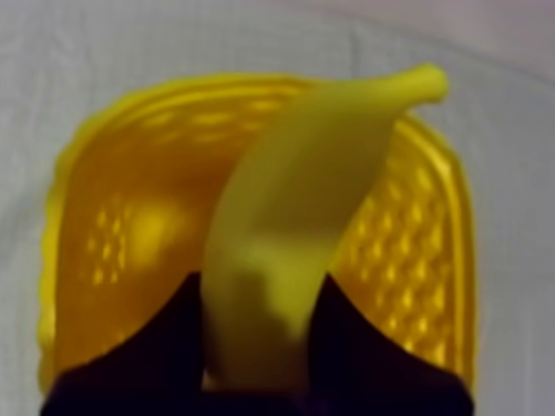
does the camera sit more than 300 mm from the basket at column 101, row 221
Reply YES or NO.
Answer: NO
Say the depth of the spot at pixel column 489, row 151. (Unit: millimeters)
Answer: 324 mm
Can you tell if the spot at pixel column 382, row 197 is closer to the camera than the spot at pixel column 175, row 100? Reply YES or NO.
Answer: NO
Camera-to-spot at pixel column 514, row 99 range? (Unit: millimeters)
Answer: 344 mm
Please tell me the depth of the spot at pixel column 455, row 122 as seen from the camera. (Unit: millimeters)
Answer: 321 mm
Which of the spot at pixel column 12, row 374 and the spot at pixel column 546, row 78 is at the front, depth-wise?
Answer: the spot at pixel column 12, row 374
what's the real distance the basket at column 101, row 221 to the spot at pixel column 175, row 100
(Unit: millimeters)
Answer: 62 mm
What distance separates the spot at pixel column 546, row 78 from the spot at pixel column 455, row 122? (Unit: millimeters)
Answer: 153 mm
